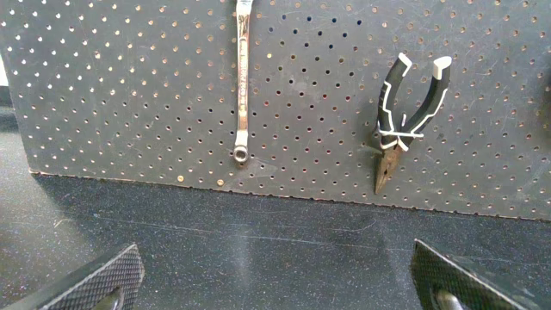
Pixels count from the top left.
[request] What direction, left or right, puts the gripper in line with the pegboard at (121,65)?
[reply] left
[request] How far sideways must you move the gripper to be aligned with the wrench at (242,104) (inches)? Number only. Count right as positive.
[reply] -1.8
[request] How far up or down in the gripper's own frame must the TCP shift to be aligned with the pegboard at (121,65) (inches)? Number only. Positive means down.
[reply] -1.0
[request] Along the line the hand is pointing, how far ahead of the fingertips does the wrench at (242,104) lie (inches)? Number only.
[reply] 9.3
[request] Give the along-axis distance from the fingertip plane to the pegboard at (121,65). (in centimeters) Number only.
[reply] 24.7
